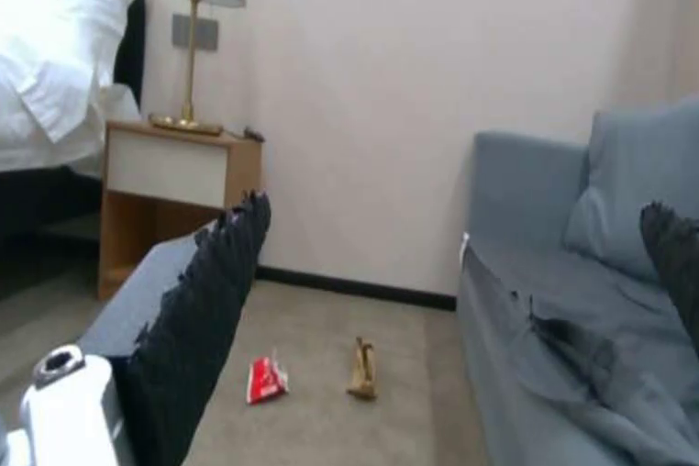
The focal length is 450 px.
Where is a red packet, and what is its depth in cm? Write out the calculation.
Pixel: (267, 378)
Endpoints: (248, 380), (287, 380)
Apparent size = 287 − 248 = 39 px
Actual size ≈ 10.1 cm
Distance from the camera = focal length × actual size / apparent size = 450 × 10.1 / 39 = 116.5 cm
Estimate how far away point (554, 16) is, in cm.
180.5
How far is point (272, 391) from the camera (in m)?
1.108
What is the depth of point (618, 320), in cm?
90.6
